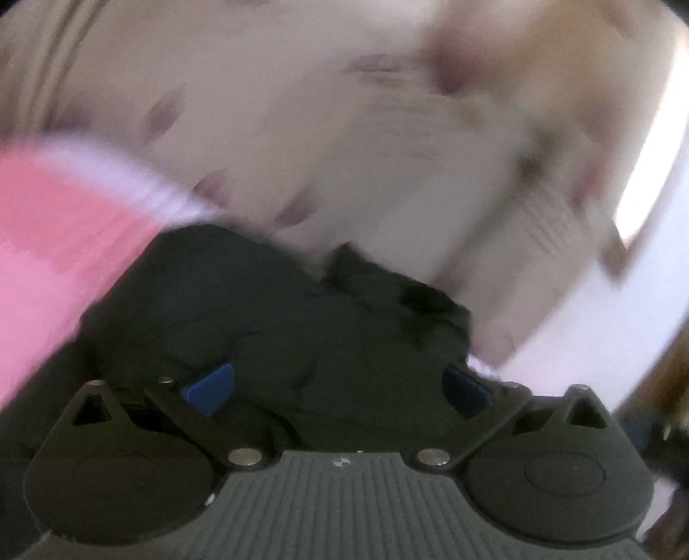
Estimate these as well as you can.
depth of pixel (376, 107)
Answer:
about 0.329 meters
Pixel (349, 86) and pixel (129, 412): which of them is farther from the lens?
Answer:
pixel (349, 86)
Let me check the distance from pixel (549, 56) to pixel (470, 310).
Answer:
about 0.413 meters
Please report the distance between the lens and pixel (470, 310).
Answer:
about 0.480 meters
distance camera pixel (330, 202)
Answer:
about 0.403 meters
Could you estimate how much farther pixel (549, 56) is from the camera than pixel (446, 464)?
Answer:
about 0.224 meters
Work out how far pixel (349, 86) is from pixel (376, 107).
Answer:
about 0.064 meters
